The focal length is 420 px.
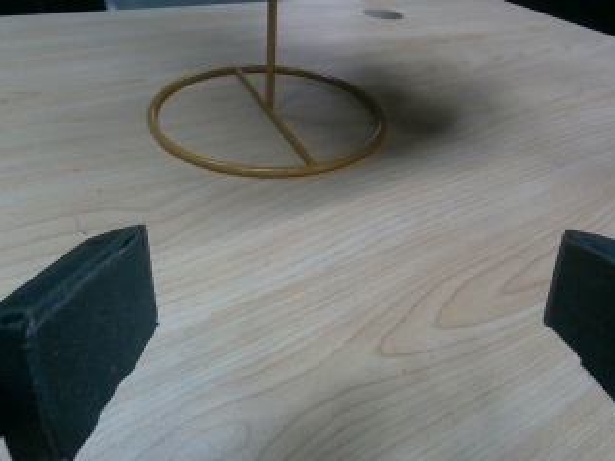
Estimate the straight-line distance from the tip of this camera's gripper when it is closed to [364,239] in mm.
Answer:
89

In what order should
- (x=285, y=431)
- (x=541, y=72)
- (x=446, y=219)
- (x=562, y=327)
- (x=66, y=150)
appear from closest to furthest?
1. (x=562, y=327)
2. (x=285, y=431)
3. (x=446, y=219)
4. (x=66, y=150)
5. (x=541, y=72)

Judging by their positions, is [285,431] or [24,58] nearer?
[285,431]

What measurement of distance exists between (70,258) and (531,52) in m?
0.515

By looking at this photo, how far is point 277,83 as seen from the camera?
1.102 ft

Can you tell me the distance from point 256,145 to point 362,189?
74mm

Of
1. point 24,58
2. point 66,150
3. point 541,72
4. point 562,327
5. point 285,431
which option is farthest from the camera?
point 541,72

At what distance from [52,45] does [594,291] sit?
43.7 cm

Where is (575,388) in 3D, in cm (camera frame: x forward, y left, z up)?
(14.8, -9.7, -5.7)

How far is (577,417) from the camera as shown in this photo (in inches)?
5.51

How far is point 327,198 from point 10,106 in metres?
0.226

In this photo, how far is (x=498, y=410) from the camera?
14.0 cm

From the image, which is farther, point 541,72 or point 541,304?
point 541,72

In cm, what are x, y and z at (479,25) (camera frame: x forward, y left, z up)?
(51.8, -21.6, 25.7)

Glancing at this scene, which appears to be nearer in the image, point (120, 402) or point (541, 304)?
point (120, 402)

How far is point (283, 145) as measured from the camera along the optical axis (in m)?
0.262

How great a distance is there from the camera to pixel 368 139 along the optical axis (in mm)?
275

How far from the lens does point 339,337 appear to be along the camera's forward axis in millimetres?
158

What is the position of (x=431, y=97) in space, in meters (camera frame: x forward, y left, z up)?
(0.339, -0.101, 0.109)

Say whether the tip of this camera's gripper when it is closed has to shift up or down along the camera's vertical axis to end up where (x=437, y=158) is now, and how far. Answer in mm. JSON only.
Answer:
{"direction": "up", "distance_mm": 53}

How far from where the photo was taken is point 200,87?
0.319 meters

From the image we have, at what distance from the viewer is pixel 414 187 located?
0.238 meters

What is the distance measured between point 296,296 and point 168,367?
0.056m

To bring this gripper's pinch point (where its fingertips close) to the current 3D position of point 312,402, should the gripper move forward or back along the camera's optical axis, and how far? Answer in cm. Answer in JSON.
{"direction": "forward", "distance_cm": 2.4}

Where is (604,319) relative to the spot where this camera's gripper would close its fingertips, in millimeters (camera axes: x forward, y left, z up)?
(-38, -44, -9)

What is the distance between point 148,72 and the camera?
33.6 centimetres

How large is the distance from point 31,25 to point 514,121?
444mm
